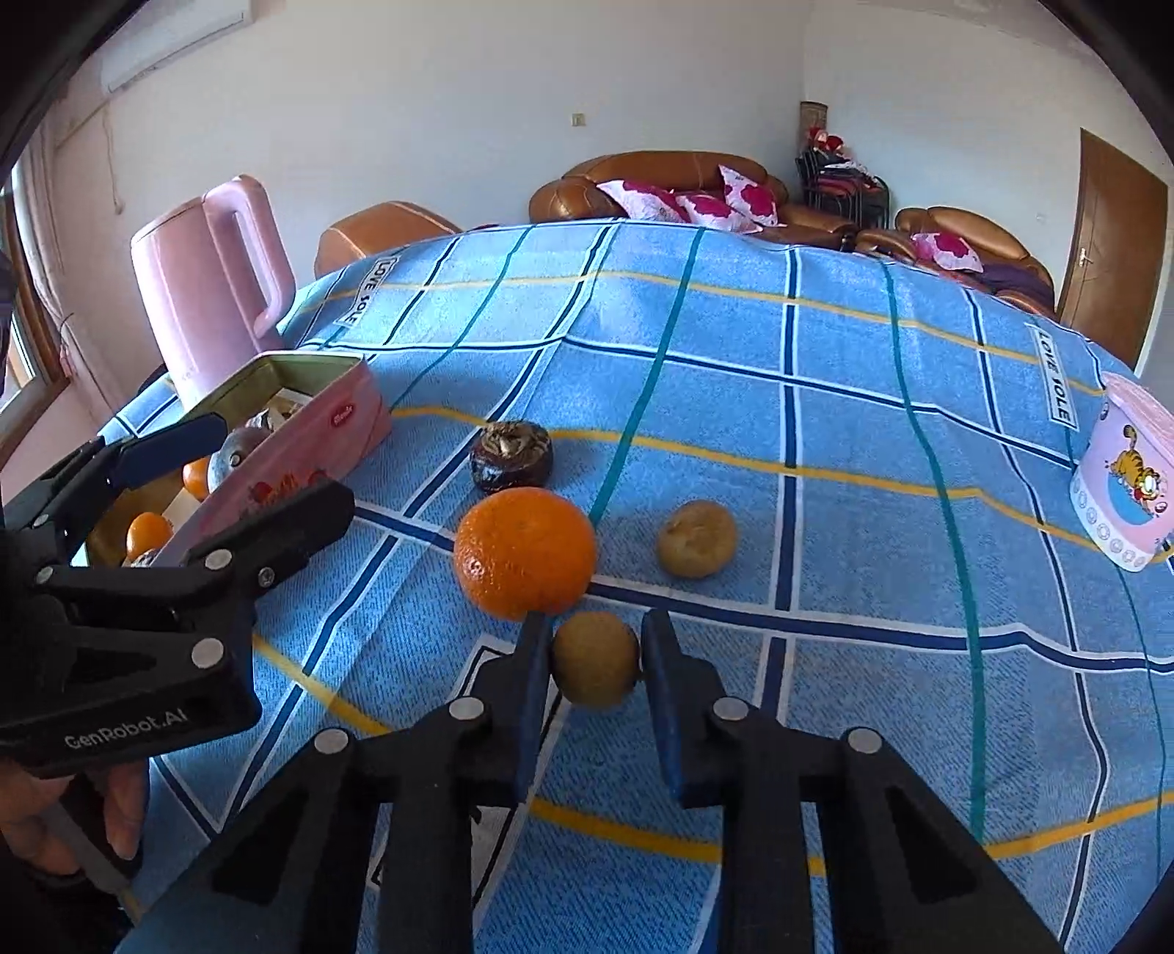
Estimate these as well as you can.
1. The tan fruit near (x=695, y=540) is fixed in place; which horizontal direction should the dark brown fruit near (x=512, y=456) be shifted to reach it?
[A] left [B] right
B
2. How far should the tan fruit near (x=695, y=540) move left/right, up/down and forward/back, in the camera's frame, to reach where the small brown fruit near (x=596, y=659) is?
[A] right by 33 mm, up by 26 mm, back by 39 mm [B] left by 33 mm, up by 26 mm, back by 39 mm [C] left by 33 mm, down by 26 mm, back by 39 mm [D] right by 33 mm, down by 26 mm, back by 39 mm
C
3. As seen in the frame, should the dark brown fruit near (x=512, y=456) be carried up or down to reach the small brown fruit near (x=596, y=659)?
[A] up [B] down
B
